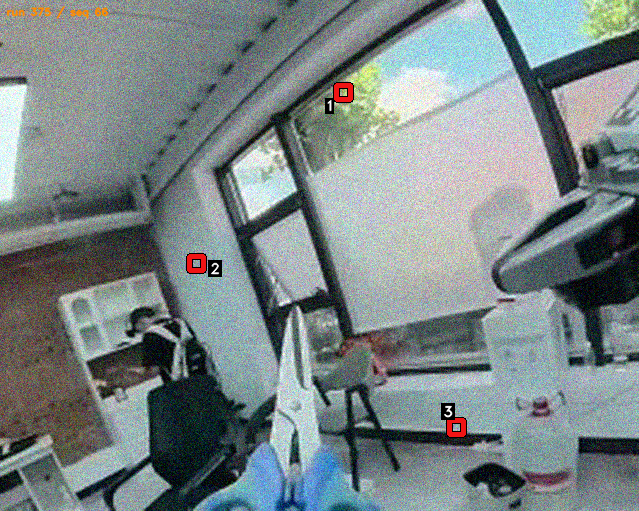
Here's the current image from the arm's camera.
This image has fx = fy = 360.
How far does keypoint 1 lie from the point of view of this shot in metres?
Around 2.98 m.
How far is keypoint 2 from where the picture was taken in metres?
That's 4.04 m.
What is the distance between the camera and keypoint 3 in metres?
2.24 m from the camera.
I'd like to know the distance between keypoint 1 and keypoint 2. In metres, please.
About 2.34 m.
